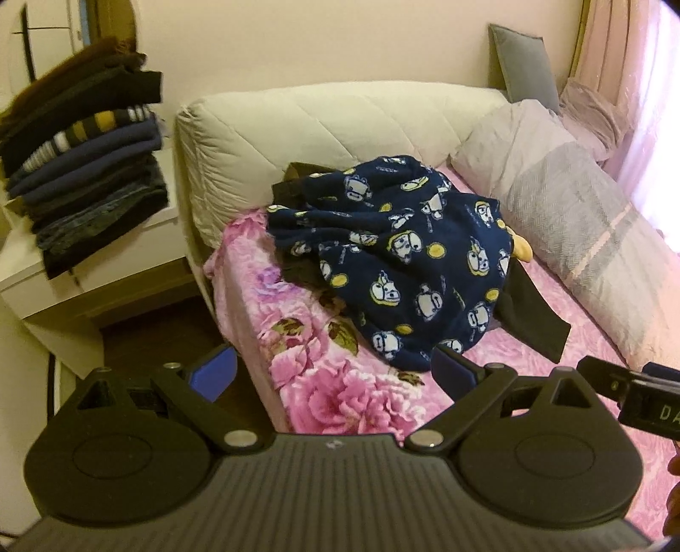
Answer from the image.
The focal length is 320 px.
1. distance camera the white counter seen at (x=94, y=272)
594 millimetres
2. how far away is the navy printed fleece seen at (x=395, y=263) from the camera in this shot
548 millimetres
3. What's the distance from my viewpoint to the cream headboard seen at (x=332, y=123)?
806 millimetres
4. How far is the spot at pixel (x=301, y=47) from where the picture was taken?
772 millimetres
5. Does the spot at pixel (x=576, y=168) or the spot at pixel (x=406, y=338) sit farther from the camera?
The spot at pixel (x=576, y=168)
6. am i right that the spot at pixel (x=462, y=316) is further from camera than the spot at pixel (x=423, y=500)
Yes
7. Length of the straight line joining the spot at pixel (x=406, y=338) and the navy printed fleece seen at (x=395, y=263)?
134 millimetres
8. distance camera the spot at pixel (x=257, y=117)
728 millimetres
